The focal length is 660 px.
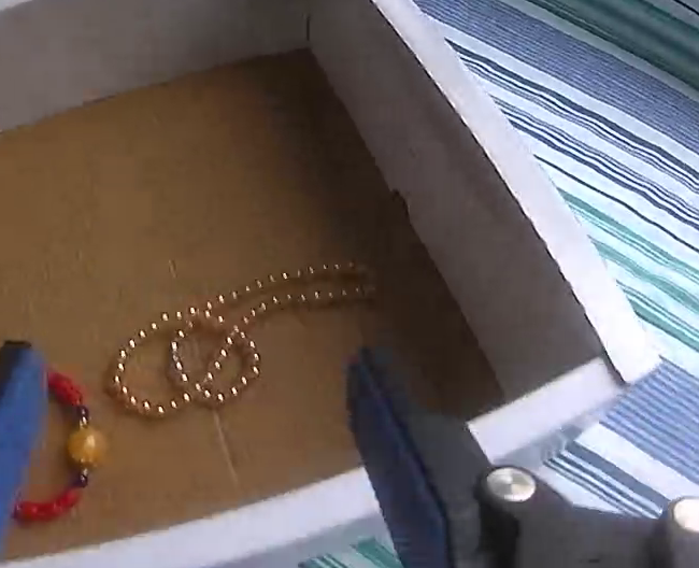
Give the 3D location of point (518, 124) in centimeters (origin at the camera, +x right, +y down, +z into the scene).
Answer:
(11.0, -9.6, 40.1)

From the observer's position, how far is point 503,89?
418 millimetres

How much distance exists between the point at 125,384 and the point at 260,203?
12.4cm

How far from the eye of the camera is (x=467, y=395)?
0.312m

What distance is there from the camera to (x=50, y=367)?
30.9cm

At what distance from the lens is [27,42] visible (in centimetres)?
33.4

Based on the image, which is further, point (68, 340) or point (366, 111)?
point (366, 111)

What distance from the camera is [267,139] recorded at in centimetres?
38.5

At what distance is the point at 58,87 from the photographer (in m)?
0.373

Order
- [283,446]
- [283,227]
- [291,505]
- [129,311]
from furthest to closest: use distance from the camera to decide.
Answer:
1. [283,227]
2. [129,311]
3. [283,446]
4. [291,505]

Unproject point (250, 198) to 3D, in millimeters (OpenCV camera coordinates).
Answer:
(-55, -48, 364)

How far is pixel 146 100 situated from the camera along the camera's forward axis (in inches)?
15.67

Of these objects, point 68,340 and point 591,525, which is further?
point 68,340

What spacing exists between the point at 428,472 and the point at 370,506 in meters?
0.111

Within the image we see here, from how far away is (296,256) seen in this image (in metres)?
0.347

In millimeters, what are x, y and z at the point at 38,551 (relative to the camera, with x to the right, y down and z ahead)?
(-134, 129, 263)

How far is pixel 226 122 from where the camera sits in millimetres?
391

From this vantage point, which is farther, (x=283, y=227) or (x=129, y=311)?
(x=283, y=227)

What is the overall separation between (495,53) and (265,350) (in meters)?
0.263

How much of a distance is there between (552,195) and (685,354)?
15.2 cm

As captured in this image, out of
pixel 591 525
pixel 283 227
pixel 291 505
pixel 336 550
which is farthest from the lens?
pixel 283 227

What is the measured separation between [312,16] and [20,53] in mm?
183

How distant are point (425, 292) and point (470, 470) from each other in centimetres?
24.8
